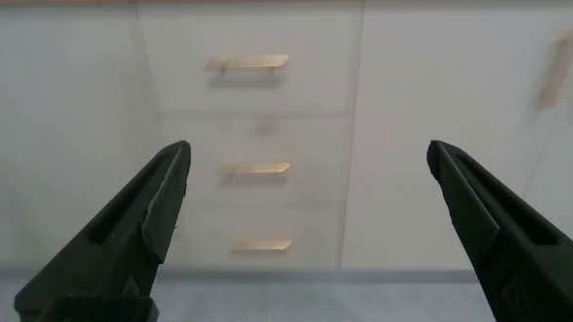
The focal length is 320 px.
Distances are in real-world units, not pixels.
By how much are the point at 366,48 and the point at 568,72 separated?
1.308 feet

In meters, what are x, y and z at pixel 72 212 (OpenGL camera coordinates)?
(-0.518, -0.125, -0.765)

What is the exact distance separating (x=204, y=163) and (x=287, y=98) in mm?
230

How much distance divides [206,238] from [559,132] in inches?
33.00

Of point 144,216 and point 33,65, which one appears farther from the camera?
point 33,65

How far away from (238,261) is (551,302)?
0.854m

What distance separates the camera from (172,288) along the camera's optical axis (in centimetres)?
87.4

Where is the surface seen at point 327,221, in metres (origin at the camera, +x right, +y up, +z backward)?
(0.100, -0.149, -0.783)

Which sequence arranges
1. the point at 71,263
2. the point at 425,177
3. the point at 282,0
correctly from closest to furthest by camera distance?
the point at 71,263 < the point at 282,0 < the point at 425,177

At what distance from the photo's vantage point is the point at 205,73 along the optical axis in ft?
1.903

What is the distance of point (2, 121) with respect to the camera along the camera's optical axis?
2.095 ft

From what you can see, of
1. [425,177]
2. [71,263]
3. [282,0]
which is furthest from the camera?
[425,177]

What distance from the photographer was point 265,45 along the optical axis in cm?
55.7

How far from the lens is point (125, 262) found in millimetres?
79

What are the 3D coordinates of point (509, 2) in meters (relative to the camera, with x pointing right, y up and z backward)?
(0.378, 0.269, -0.528)

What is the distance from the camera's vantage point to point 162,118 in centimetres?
62.7

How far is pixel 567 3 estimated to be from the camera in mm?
532

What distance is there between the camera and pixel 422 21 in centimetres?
54.0

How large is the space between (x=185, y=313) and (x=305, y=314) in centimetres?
30.8

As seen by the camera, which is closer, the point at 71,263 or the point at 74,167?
the point at 71,263

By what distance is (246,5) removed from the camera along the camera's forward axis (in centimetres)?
52.4

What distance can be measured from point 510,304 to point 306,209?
26.96 inches

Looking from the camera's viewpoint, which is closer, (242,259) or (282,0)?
(282,0)
